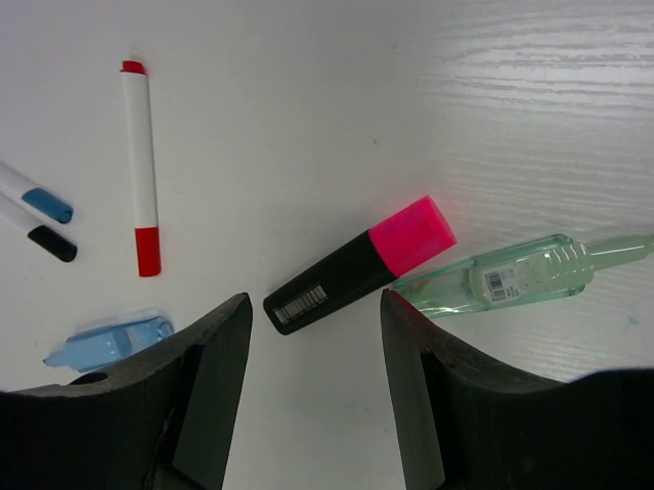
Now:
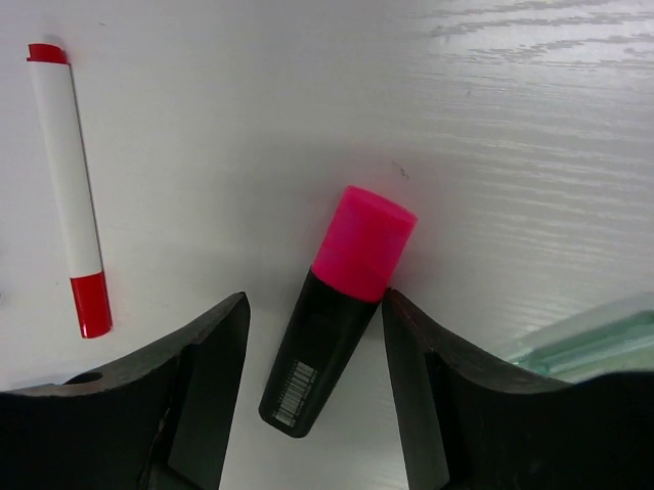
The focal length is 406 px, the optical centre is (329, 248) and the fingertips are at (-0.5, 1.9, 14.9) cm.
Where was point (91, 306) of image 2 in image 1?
[147, 252]
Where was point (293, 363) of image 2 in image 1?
[314, 284]
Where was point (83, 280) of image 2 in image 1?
[143, 231]
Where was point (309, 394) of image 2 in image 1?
[312, 309]
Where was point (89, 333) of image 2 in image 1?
[144, 273]
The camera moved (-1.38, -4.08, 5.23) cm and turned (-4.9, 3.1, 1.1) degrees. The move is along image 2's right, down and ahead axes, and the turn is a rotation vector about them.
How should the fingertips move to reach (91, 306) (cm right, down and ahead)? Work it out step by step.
In image 1: (147, 252)
Lens distortion: small
Without the rotation = (147, 252) rotated by (4.9, -3.1, -1.1) degrees = (119, 221)
Disparity in y = 221 - 306 = -85 px
Pixels from centre = 221 - 248 = -27 px
Depth = (focal length * move down - pixels from centre * move ahead) / disparity = (406 * (-4.08) - (-27) * 5.23) / (-85) = (-1656.48 - (-141.21)) / (-85) = -1515.27 / (-85) = 17.8 cm
Right of the camera = (x - centre x) * depth / focal length = (91 - 329) * 17.8 / 406 = -10.4 cm
Down from the camera = (y - centre y) * depth / focal length = (306 - 248) * 17.8 / 406 = 2.5 cm
Offset = (right, down, depth) - fingertips = (-10.4, 2.5, 17.8) - (-0.5, 1.9, 14.9) = (-9.9, 0.6, 2.9) cm
Is that point where the fingertips would close? no
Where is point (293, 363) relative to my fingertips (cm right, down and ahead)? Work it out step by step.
In image 1: (314, 284)
Lens distortion: small
Without the rotation = (314, 284) rotated by (4.9, -3.1, -1.1) degrees = (292, 250)
Disparity in y = 250 - 363 = -113 px
Pixels from centre = 250 - 248 = 2 px
Depth = (focal length * move down - pixels from centre * move ahead) / disparity = (406 * (-4.08) - 2 * 5.23) / (-113) = (-1656.48 - 10.46) / (-113) = -1666.94 / (-113) = 14.8 cm
Right of the camera = (x - centre x) * depth / focal length = (293 - 329) * 14.8 / 406 = -1.3 cm
Down from the camera = (y - centre y) * depth / focal length = (363 - 248) * 14.8 / 406 = 4.2 cm
Offset = (right, down, depth) - fingertips = (-1.3, 4.2, 14.8) - (-0.5, 1.9, 14.9) = (-0.8, 2.3, -0.1) cm
Is that point where the fingertips would close? maybe
